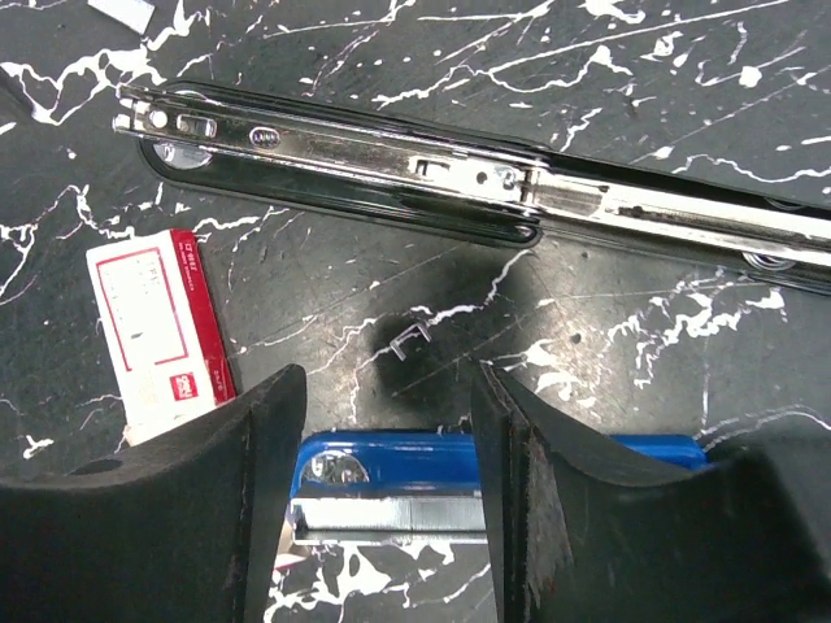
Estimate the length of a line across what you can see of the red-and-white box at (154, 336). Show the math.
Real size ~ 4.0 cm
Edge pixels: (108, 347), (216, 322)
Apparent size = sqrt((216 - 108)**2 + (347 - 322)**2) = 111 px
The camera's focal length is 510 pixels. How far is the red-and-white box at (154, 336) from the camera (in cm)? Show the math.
Distance from the camera = focal length * real size / apparent size = 510 * 4.0 / 111 = 18.4 cm
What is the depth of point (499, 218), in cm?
18.3
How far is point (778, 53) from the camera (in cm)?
16.9
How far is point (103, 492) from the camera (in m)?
0.050
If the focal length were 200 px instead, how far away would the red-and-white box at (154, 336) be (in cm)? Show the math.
Distance from the camera = focal length * real size / apparent size = 200 * 4.0 / 111 = 7.2 cm
